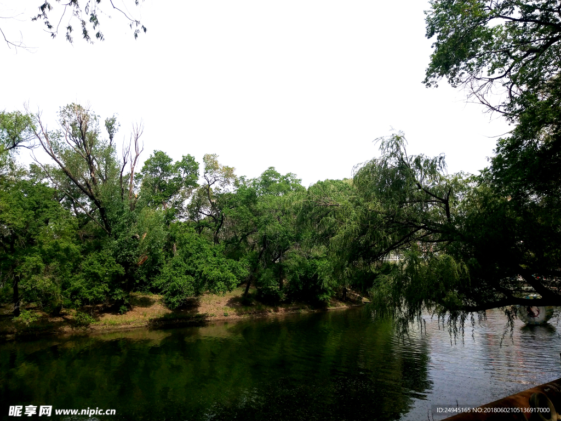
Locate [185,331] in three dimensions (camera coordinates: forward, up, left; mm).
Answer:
(24484, -8516, 6662)

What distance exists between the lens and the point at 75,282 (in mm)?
22406

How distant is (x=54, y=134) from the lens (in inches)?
966

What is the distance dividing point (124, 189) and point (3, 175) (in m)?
7.74

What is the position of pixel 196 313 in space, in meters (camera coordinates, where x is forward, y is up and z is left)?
(29.44, -8.71, 7.13)

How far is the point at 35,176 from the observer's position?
27422mm

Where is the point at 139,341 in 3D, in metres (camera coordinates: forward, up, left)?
(20.44, -7.72, 8.27)

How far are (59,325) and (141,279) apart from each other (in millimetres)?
6887

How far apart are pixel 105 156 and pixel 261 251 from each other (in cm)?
1657

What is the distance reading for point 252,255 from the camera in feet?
116

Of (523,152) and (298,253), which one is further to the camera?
(298,253)

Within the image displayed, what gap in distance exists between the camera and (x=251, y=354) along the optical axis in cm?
1670

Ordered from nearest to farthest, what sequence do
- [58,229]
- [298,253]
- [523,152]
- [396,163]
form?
[523,152] < [396,163] < [58,229] < [298,253]

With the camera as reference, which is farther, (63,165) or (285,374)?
(63,165)

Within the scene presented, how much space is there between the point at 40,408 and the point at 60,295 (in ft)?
43.7

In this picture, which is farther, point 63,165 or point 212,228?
point 212,228

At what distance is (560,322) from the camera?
79.6 feet

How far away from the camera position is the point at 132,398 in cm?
1077

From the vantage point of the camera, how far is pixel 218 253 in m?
31.0

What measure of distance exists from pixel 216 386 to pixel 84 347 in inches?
441

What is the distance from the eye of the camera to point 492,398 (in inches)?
386

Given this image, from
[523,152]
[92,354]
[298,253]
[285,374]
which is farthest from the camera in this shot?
[298,253]

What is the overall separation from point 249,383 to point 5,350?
47.6ft
